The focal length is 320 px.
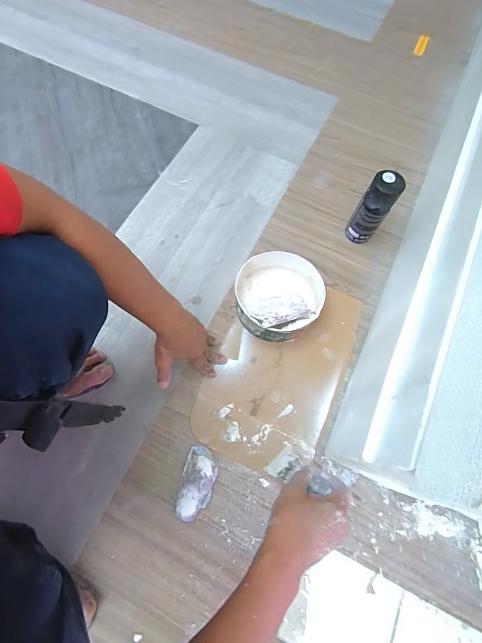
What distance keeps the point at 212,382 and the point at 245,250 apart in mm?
313

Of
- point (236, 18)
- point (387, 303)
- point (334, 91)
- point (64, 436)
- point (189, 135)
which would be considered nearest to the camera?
point (64, 436)

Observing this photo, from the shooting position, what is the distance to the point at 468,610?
1.672 ft

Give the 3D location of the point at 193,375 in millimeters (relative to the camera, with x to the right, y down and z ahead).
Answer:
(-95, 108, 629)

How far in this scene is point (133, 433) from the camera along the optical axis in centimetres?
59.3

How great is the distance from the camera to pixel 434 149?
845 mm

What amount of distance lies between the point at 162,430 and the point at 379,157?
0.86 m

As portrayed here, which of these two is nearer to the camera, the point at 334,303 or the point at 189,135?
the point at 334,303

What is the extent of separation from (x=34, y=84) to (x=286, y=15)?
0.81m

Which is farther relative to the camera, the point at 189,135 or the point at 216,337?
the point at 189,135

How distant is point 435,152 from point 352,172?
0.22 metres

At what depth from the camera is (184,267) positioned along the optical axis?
2.345ft

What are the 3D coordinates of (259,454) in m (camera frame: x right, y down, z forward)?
(0.035, 0.245, 0.585)

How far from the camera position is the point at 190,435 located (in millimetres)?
595

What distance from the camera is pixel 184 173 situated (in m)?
0.81

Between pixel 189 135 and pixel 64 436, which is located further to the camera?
pixel 189 135

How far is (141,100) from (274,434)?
94.5 centimetres

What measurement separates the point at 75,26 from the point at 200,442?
1276mm

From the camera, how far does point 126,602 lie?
0.51 metres

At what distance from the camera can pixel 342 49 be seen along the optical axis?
3.221 feet

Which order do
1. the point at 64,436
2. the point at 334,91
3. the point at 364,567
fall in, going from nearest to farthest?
the point at 364,567, the point at 64,436, the point at 334,91

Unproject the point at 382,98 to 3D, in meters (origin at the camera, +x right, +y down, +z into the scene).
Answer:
(0.413, -0.652, 0.925)

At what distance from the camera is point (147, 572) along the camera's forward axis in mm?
520
